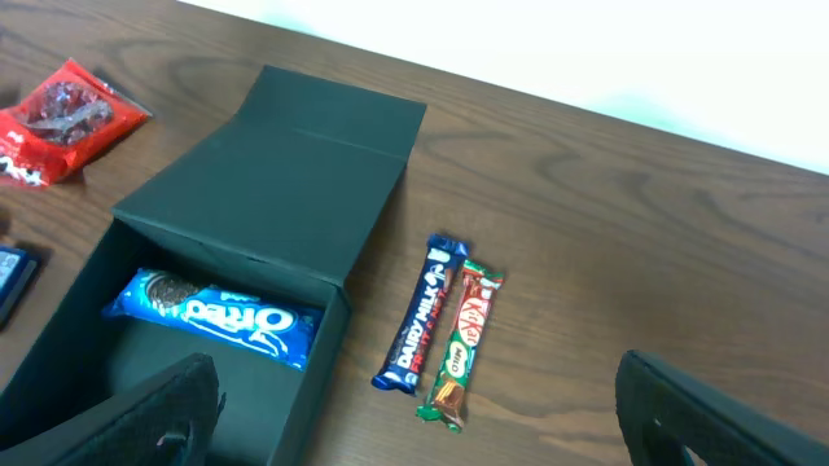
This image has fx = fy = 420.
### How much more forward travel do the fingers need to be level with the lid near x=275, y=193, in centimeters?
28 centimeters

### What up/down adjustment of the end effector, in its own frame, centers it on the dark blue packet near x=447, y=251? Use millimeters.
down 109 millimeters

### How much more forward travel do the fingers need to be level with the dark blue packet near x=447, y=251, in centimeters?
28 centimeters

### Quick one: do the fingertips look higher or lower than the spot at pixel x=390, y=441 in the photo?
higher

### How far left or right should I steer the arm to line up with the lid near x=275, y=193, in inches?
left 5 inches

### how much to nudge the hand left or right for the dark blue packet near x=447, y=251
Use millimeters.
right 32 millimeters

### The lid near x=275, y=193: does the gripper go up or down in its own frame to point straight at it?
down

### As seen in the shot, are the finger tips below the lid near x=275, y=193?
yes

